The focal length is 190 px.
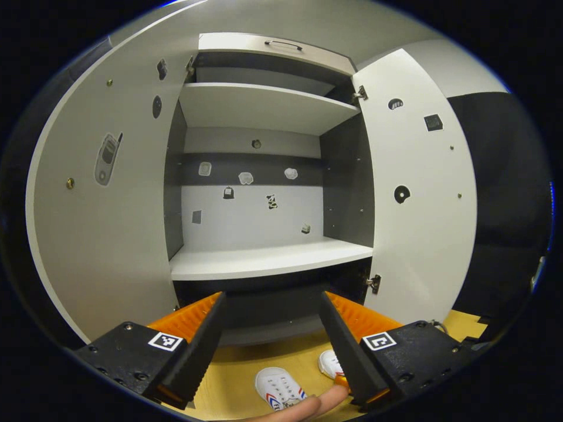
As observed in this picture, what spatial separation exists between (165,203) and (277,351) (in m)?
0.50

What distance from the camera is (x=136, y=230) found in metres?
0.16

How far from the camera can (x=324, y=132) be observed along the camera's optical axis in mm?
622

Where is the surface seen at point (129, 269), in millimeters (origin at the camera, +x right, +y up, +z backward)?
(-149, -66, -130)

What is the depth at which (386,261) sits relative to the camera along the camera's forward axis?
377mm

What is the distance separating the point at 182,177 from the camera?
519 millimetres

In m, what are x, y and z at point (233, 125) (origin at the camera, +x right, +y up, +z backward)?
(-0.154, 0.319, -0.542)

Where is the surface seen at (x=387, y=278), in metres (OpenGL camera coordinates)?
(0.253, -0.178, -0.366)

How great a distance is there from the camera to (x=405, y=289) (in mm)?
310

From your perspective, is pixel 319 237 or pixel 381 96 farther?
pixel 319 237

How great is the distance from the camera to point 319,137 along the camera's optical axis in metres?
0.65

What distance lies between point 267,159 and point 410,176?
43.6cm

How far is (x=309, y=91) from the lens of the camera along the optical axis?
552 millimetres

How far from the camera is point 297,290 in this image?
53.4 cm

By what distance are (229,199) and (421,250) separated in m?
0.54

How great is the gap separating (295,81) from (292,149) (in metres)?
0.29

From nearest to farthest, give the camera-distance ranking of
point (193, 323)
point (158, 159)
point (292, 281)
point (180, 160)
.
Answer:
point (193, 323) → point (158, 159) → point (180, 160) → point (292, 281)

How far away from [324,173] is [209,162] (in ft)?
1.31

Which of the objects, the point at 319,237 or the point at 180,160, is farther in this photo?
the point at 319,237

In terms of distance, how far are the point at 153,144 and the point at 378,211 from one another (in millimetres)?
476

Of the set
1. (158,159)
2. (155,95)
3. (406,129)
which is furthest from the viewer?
(406,129)

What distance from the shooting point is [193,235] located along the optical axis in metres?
0.54

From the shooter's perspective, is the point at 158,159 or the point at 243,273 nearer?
the point at 158,159
